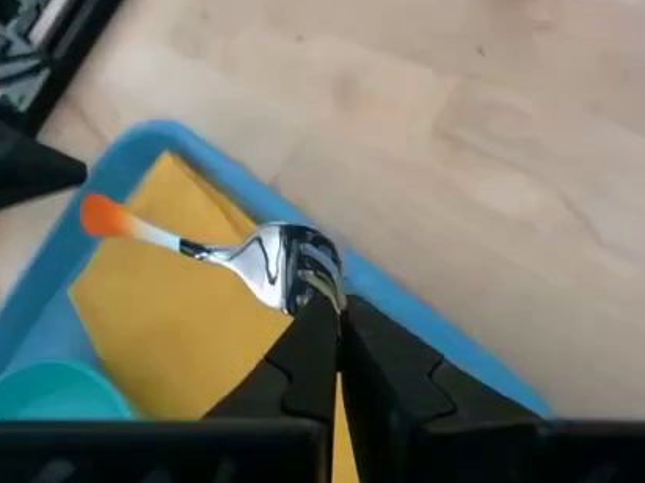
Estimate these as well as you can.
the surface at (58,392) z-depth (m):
0.277
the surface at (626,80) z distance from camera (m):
0.193
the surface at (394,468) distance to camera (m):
0.069
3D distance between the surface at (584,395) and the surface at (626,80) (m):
0.115
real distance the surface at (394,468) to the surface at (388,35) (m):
0.242
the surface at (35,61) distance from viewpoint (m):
0.454
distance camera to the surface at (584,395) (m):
0.167
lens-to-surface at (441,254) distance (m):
0.210
